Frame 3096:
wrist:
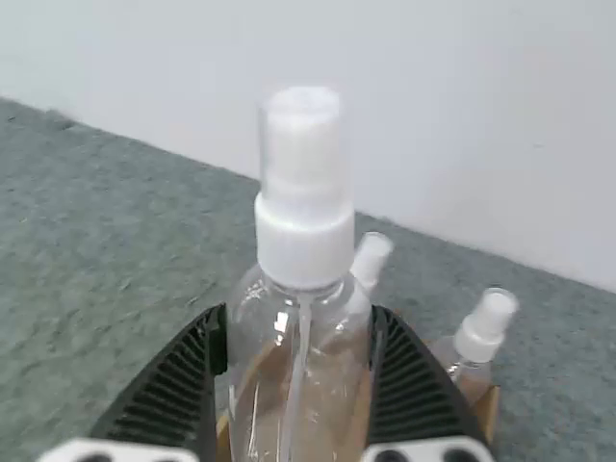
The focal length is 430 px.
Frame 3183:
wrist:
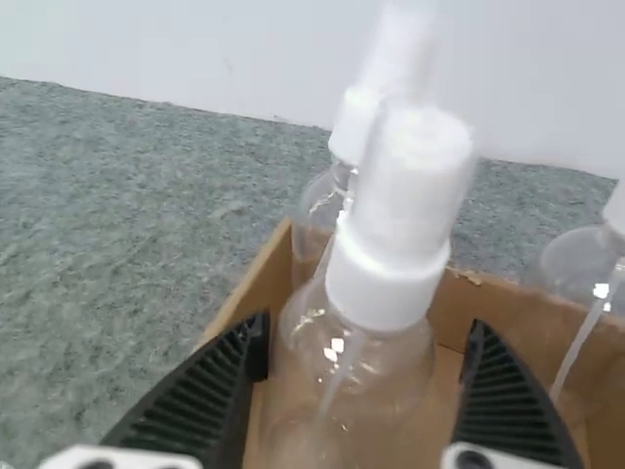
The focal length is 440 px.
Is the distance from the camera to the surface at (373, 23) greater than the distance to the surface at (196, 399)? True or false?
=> True
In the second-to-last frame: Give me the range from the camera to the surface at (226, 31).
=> 19.0 in
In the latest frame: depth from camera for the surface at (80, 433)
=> 6.9 in
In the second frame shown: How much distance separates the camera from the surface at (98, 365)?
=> 7.7 in
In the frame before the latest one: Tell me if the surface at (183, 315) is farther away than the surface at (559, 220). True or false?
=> False
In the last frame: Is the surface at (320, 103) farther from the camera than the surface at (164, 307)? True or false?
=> True
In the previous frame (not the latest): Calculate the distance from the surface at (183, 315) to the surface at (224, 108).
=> 10.5 in
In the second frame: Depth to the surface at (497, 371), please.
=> 3.7 in
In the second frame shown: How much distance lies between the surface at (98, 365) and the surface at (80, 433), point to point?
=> 1.2 in
